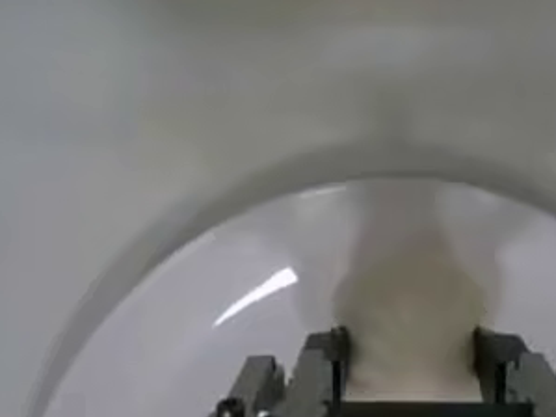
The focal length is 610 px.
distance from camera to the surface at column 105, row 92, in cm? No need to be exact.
Around 33 cm

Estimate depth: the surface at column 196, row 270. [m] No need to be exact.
Around 0.30 m

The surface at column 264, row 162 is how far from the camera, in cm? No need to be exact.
Around 32 cm

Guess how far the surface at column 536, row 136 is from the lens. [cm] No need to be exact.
Around 31 cm

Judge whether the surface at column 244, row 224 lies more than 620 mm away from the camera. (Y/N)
N

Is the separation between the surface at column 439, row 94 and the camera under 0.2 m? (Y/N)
N

